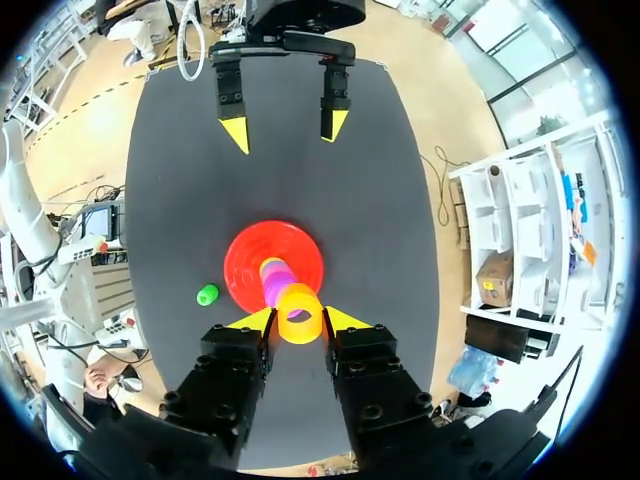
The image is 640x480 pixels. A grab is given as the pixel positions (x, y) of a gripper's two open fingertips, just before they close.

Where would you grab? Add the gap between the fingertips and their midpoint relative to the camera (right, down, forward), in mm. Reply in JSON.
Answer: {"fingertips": [[199, 283], [219, 303]], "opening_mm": 47, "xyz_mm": [-164, 100, 317]}

